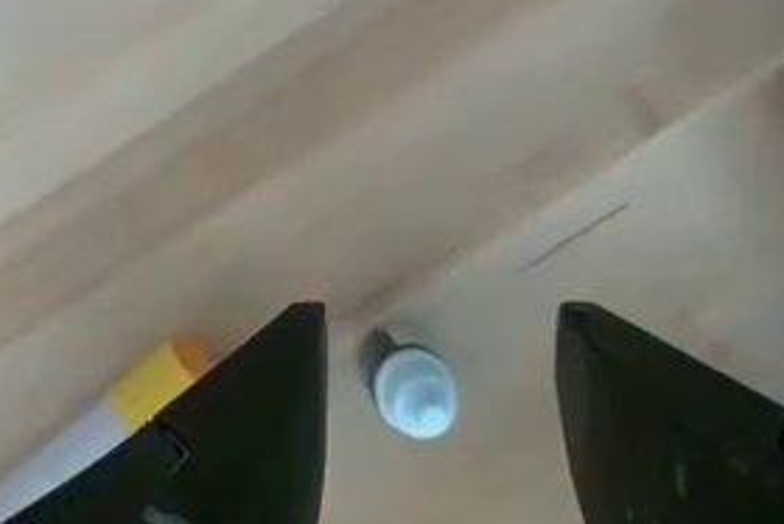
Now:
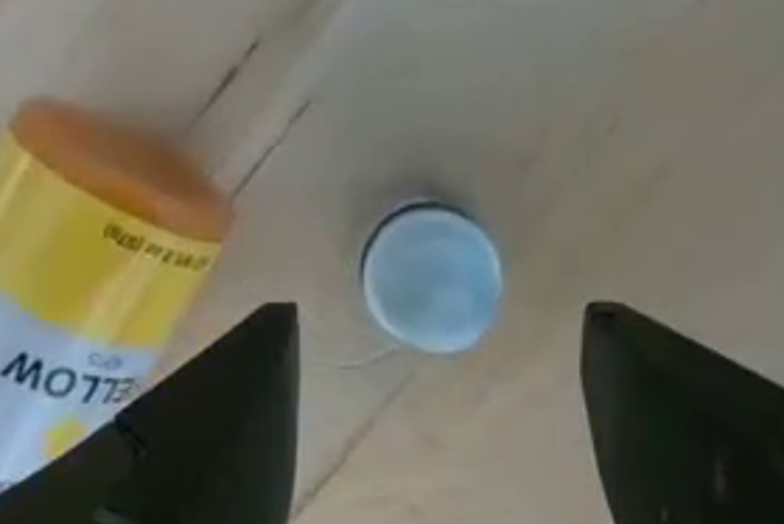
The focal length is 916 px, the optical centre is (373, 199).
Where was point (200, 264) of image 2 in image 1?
hidden
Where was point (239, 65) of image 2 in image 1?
hidden
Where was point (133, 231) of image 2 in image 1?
hidden
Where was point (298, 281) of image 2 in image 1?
hidden
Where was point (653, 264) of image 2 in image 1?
out of view
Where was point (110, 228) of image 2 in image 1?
hidden
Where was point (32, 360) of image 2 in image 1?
hidden
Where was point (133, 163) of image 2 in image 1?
hidden
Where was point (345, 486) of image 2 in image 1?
out of view
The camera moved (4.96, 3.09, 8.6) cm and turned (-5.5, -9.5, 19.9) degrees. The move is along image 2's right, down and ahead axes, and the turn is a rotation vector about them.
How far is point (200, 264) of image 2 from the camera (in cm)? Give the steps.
In image 1: hidden, so can't triangulate
Depth by eye: about 12.8 cm
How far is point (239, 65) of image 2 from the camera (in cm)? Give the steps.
In image 1: hidden, so can't triangulate
Depth by eye: about 14.6 cm
